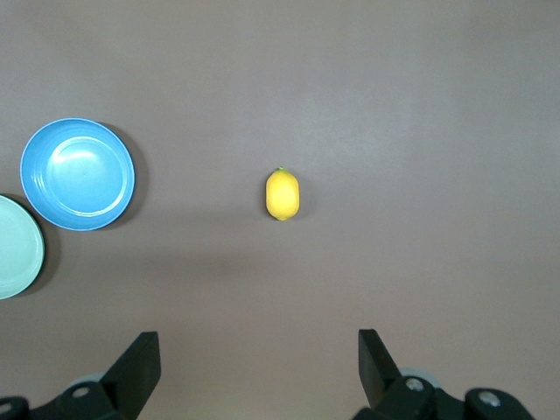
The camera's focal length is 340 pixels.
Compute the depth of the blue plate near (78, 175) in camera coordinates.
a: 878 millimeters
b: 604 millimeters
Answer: b
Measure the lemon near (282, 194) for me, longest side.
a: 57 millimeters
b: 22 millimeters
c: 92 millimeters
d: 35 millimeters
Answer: c
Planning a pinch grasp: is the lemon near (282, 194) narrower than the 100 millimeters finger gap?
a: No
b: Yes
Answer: b
